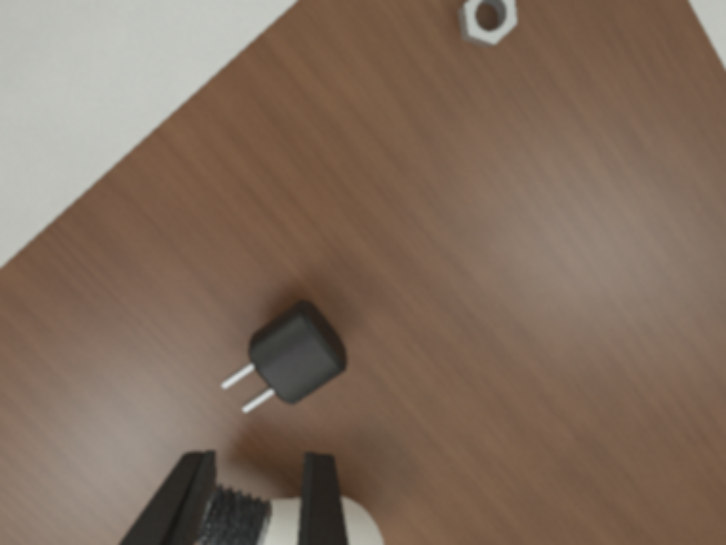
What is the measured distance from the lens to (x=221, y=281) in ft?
0.624

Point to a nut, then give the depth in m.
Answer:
(502, 8), 0.168 m

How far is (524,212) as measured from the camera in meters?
0.192

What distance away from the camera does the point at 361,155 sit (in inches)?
7.16

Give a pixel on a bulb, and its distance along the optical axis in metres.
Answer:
(275, 544), 0.182 metres

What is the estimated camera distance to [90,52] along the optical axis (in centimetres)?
16.5

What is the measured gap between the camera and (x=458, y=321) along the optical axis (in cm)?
20.2

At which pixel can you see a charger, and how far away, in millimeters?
(294, 355), 171 millimeters

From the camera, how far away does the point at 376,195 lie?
0.186m

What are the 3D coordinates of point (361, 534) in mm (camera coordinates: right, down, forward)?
(-1, 101, 189)

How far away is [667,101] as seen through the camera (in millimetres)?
186

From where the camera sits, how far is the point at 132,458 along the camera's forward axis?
20.8cm

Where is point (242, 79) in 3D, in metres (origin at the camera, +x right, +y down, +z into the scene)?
(-0.043, -0.069, 0.171)
